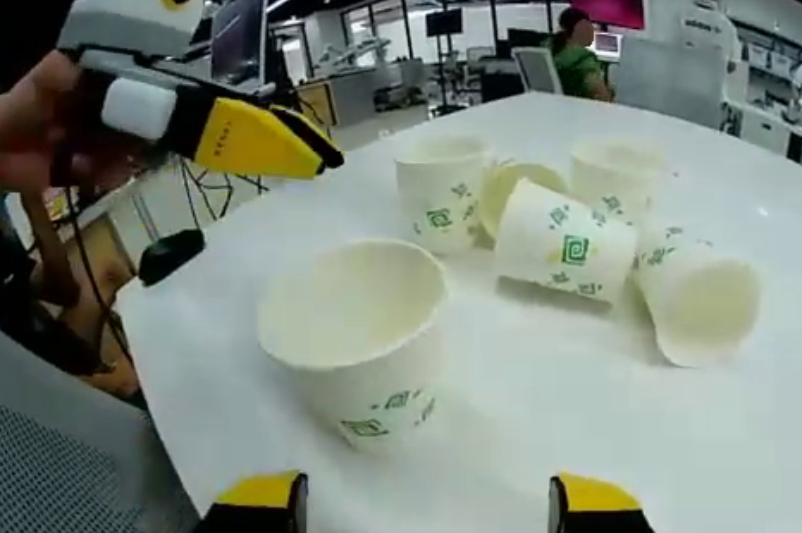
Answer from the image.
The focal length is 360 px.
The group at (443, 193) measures 2.5 in across.
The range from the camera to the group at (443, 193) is 10.0 in.
